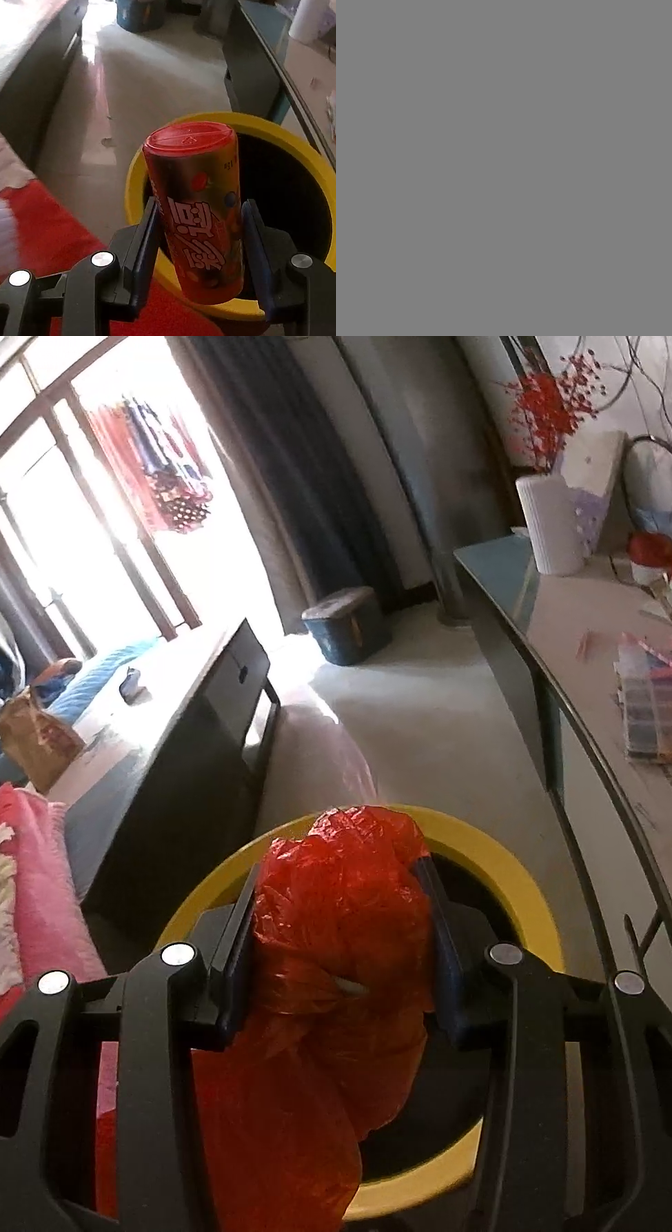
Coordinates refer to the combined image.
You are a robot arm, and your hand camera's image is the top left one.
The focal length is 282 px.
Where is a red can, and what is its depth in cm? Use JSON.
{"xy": [200, 217], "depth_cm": 9.4}
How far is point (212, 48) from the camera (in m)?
1.690
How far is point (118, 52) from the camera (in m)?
1.470
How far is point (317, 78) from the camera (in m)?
0.743
